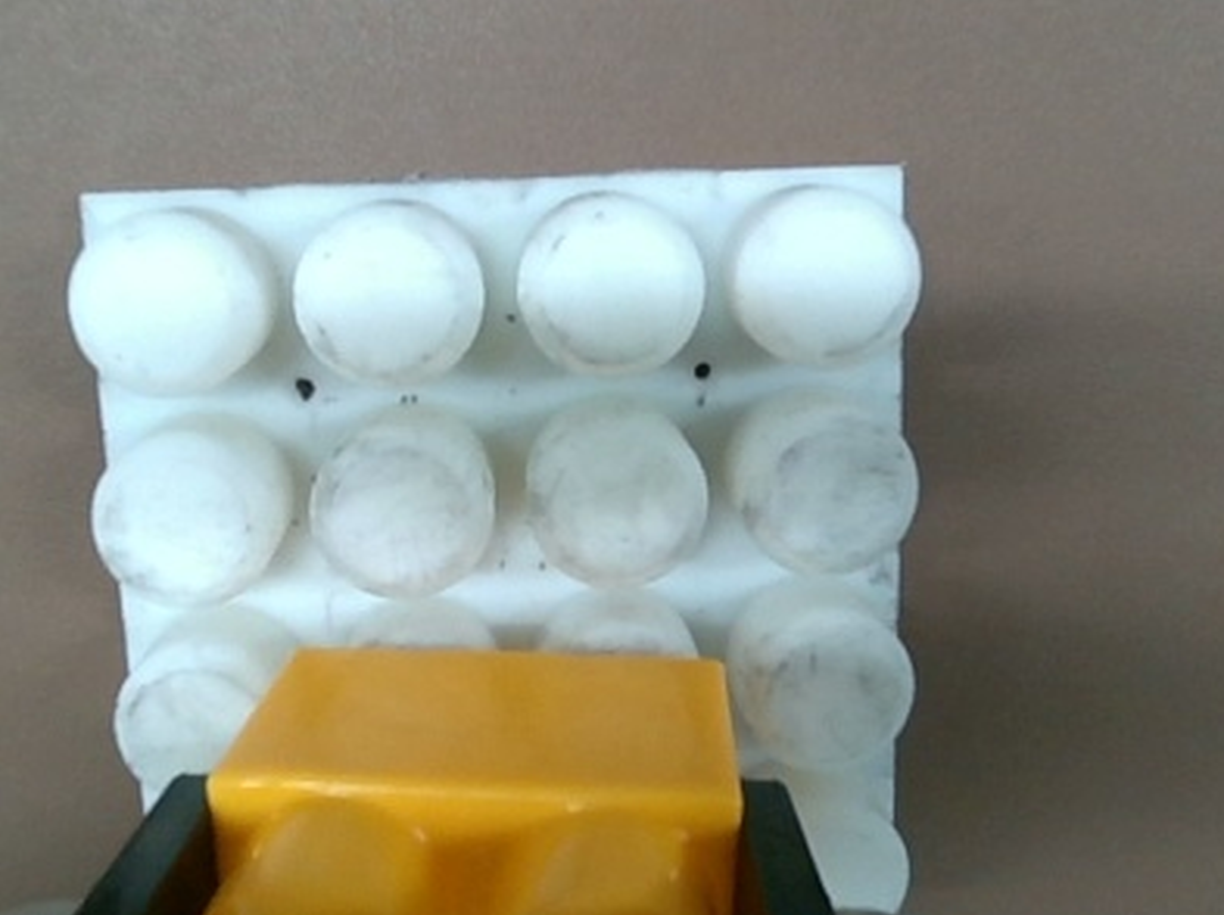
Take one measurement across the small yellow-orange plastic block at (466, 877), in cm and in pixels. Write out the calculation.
Physical size ≈ 6.0 cm
Endpoints: (217, 866), (737, 889)
Size in pixels = sqrt((737 - 217)^2 + (889 - 866)^2) = 521 px
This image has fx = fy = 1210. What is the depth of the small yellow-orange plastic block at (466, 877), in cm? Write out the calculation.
Depth = focal length * physical size / size in pixels = 1210 * 6.0 / 521 = 13.9 cm
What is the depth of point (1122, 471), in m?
0.207
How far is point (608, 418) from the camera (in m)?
0.185
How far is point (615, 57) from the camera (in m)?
0.191
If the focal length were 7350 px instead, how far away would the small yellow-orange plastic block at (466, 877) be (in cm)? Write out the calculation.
Depth = focal length * physical size / size in pixels = 7350 * 6.0 / 521 = 84.6 cm
